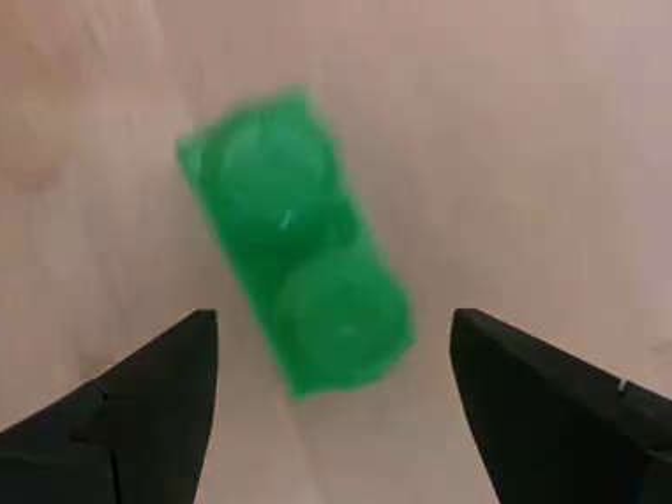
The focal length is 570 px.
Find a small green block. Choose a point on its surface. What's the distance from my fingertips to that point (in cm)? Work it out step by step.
Where the fingertips would meet: at (335, 328), depth ≈ 10.9 cm
Small green block: at (300, 244), depth ≈ 11.9 cm
Forward = object depth - fingertip depth = 11.9 - 10.9 = 1.0 cm
Right of the fingertips ≈ -0.6 cm
Down from the fingertips ≈ -1.6 cm
Distance = √(forward² + right² + down²) = √(1.0² + (-0.6)² + (-1.6)²) = 2.0 cm
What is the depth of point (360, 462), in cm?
13.2
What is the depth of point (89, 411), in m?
0.065
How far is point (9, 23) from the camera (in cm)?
12.8
